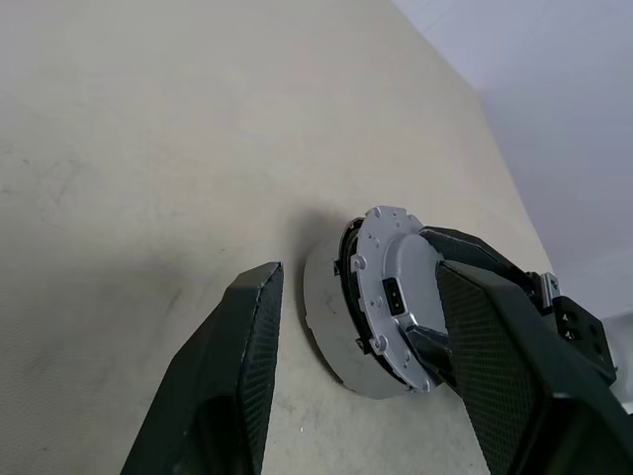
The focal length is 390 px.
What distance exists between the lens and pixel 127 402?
113 millimetres

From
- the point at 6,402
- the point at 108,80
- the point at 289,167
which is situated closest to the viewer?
the point at 6,402

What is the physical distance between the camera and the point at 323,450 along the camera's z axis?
150 mm

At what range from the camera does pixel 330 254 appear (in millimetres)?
171

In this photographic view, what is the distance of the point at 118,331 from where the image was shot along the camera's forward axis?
4.78 inches

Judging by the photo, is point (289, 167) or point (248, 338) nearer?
point (248, 338)

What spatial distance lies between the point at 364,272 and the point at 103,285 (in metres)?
0.093

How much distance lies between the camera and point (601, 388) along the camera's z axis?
0.059m

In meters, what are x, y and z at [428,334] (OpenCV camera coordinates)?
(0.043, 0.037, 0.150)

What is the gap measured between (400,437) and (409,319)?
0.235 feet

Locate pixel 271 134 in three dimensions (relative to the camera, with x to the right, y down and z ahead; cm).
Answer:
(-2.5, -5.9, 21.9)

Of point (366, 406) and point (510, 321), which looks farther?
point (366, 406)

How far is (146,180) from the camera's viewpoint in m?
0.154

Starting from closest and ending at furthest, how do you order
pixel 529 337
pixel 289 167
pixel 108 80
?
pixel 529 337 < pixel 108 80 < pixel 289 167

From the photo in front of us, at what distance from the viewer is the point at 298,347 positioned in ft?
0.543

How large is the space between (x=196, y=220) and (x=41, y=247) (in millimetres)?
57

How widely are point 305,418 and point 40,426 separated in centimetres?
8.8

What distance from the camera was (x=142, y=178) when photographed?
0.153 m

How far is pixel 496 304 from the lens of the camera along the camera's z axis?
7.3 centimetres

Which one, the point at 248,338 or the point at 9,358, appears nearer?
the point at 248,338

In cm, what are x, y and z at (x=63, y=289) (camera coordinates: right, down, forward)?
(-7.6, 1.5, 11.6)

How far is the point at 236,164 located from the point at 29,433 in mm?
131
